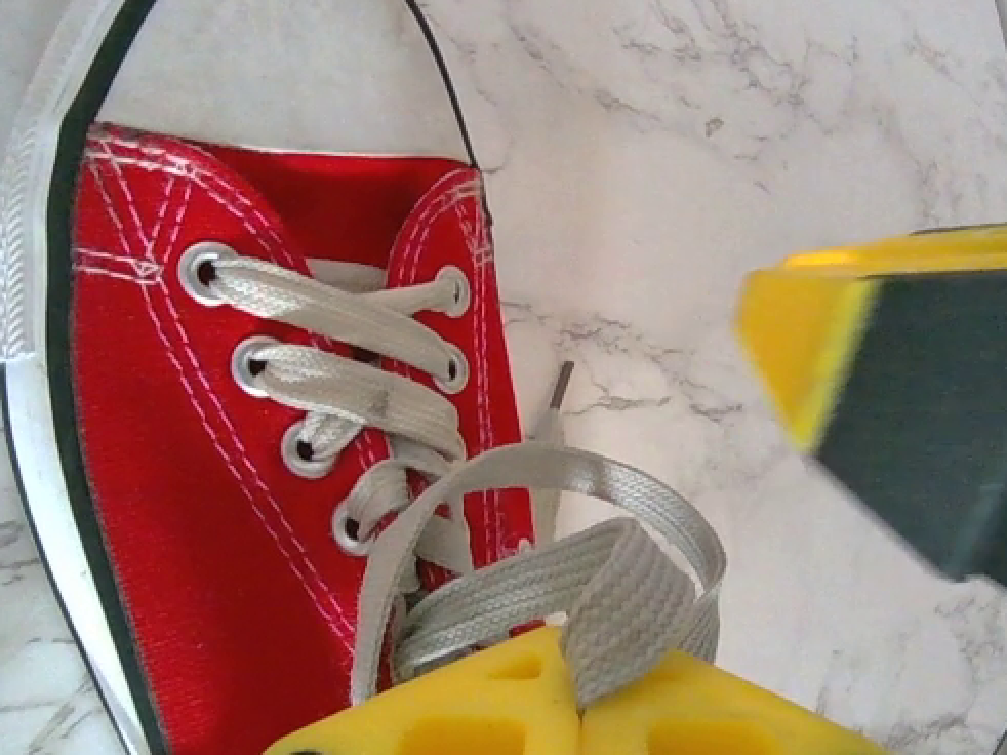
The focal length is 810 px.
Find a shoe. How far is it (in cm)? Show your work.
Position in the image: (247, 343)
Opposite edges: (5, 414), (500, 331)
Apparent size = sqrt((500 - 5)^2 + (414 - 331)^2) = 502 px
True size: about 8.6 cm
Depth = focal length * true size / apparent size = 810 * 8.6 / 502 = 13.9 cm
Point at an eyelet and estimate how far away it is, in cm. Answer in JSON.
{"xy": [197, 267], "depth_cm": 12.8}
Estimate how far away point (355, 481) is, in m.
0.134
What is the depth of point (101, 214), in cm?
12.0
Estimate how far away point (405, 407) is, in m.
0.135
